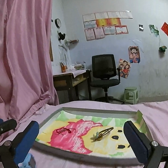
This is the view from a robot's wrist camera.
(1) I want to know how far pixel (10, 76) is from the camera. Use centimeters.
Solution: 48.3
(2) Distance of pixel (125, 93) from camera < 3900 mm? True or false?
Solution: true
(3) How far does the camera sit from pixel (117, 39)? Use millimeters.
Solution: 1874
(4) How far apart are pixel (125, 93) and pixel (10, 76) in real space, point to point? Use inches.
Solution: 71.1
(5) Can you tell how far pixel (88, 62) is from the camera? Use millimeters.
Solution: 2084
